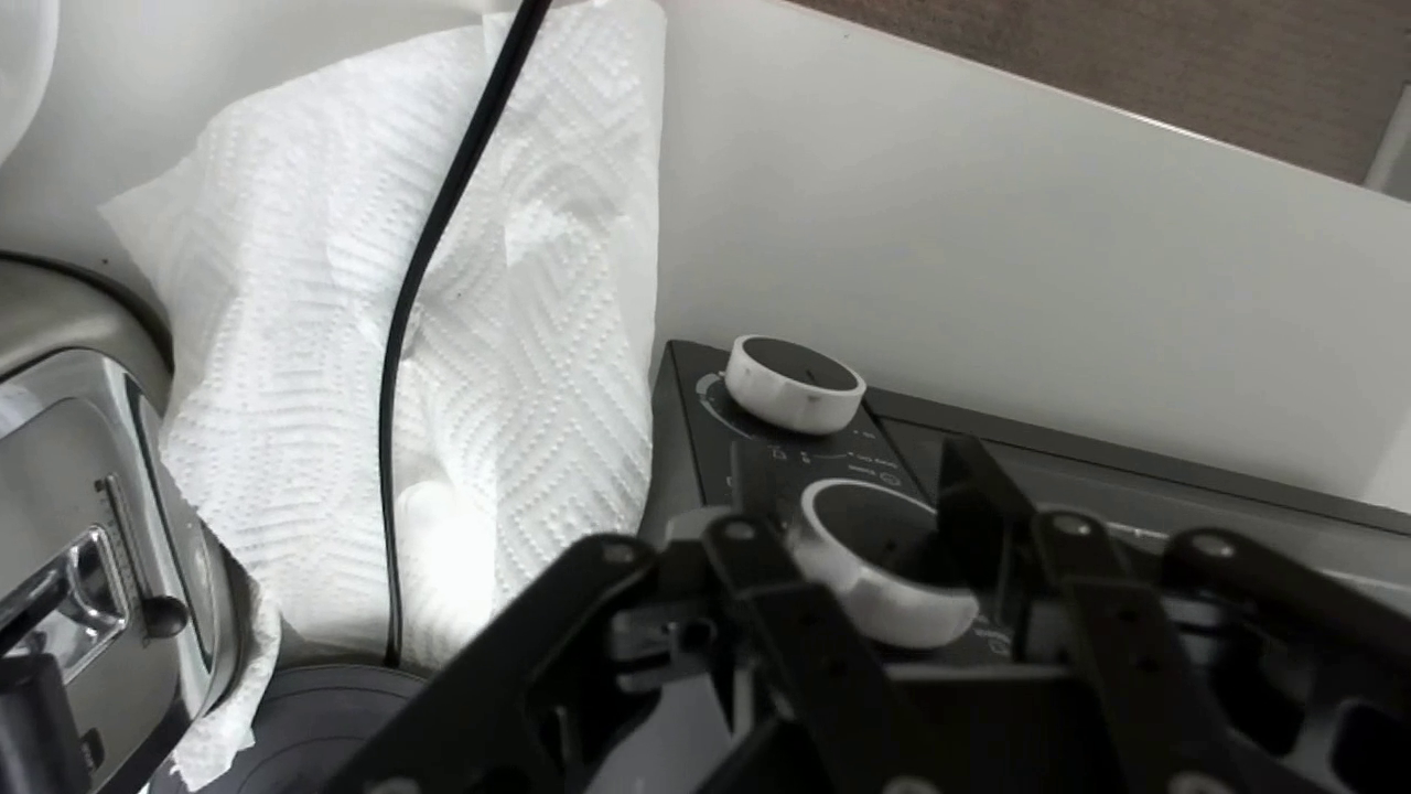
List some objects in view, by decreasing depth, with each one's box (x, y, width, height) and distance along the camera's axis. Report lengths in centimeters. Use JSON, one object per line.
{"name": "white plastic object", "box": [395, 471, 101, 183], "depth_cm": 31.2}
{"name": "white paper towel", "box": [171, 582, 110, 209], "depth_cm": 29.8}
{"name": "white paper towel", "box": [103, 0, 562, 666], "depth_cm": 24.4}
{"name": "silver metal appliance", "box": [0, 257, 243, 535], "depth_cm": 23.9}
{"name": "white plastic object", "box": [0, 0, 60, 164], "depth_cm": 23.5}
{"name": "white plastic object", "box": [725, 335, 141, 99], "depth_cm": 22.9}
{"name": "white plastic object", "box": [787, 479, 192, 171], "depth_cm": 15.5}

